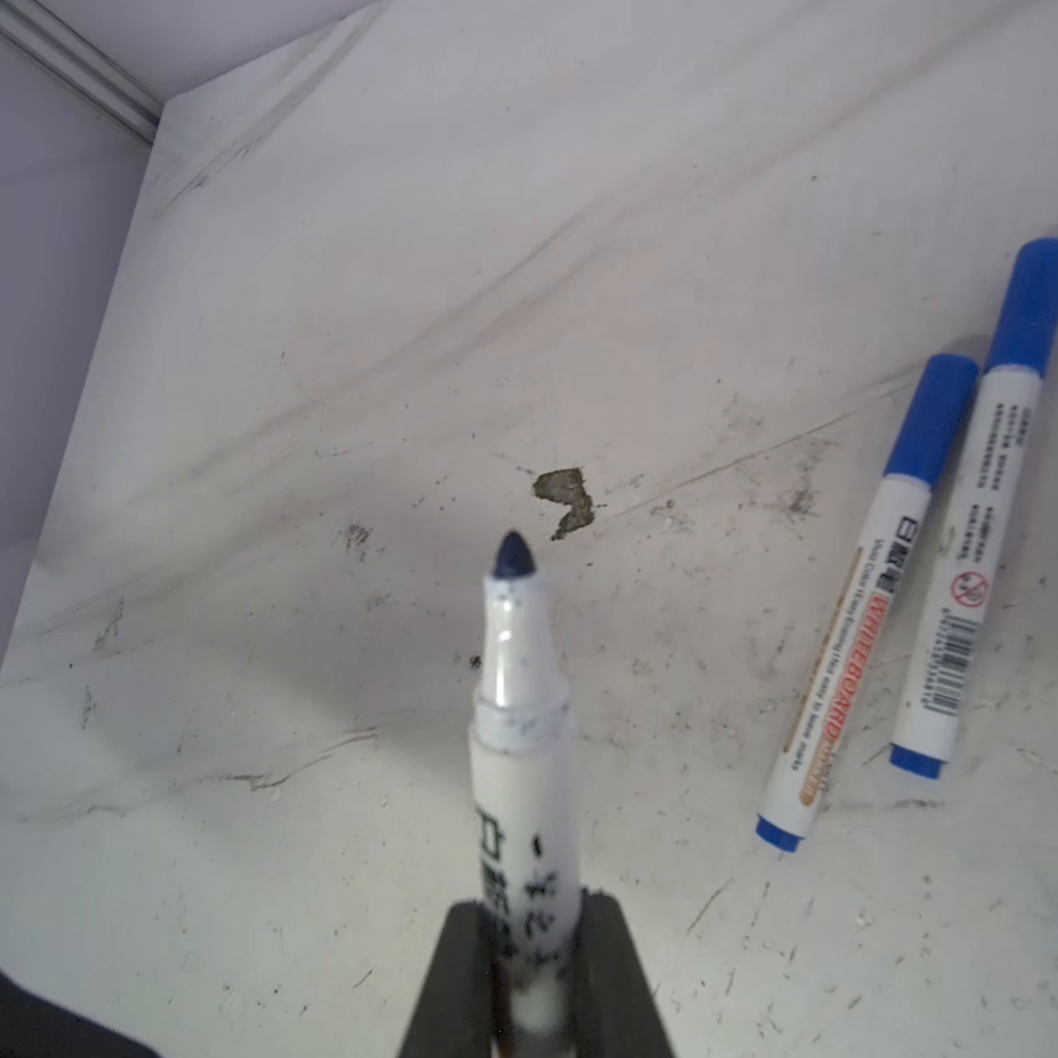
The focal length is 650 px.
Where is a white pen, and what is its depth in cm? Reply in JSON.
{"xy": [522, 737], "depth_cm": 7.5}
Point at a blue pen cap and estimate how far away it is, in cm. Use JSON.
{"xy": [947, 383], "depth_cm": 18.1}
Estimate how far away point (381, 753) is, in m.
0.29
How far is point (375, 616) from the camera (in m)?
0.31
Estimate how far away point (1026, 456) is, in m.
0.18
